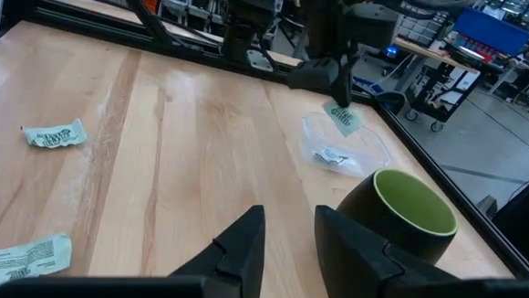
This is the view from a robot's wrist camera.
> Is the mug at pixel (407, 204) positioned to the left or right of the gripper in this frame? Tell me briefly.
Right for the mug at pixel (407, 204).
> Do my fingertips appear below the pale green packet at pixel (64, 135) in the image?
Yes.
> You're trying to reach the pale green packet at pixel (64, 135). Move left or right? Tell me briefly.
left
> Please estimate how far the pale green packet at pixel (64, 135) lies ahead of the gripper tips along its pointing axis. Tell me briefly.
21.5 cm or so.
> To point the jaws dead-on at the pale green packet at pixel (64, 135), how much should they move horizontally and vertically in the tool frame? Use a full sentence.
The gripper should go 22.3 cm to the left and 2.6 cm down.
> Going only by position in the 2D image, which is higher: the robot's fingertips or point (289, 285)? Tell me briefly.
The robot's fingertips are higher in the 2D image.
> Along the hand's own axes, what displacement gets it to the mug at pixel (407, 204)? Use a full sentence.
You'd move 14.3 cm to the right, 8.9 cm down and 17.7 cm forward.
